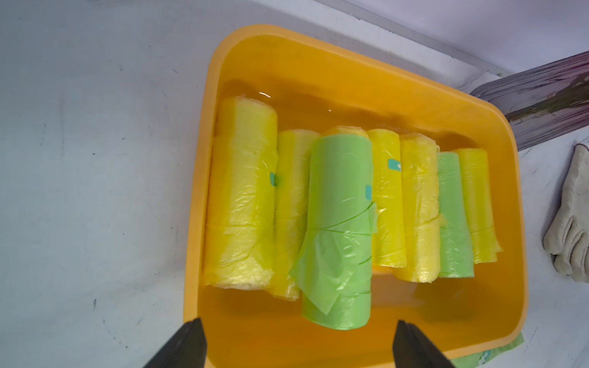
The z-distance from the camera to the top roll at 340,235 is 0.176 m.
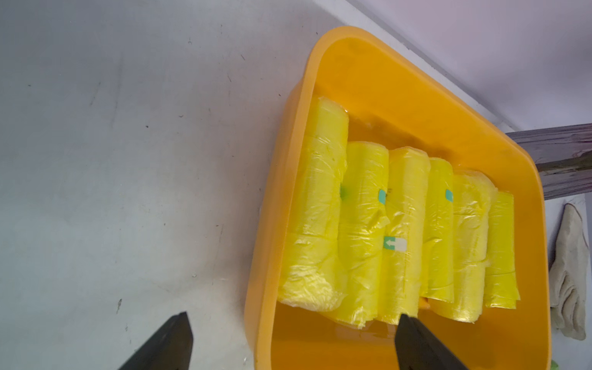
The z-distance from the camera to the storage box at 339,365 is 0.201 m.
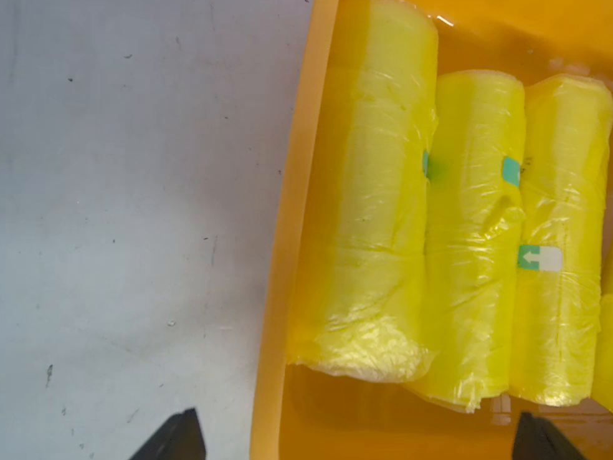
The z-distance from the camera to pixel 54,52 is 0.182 m.
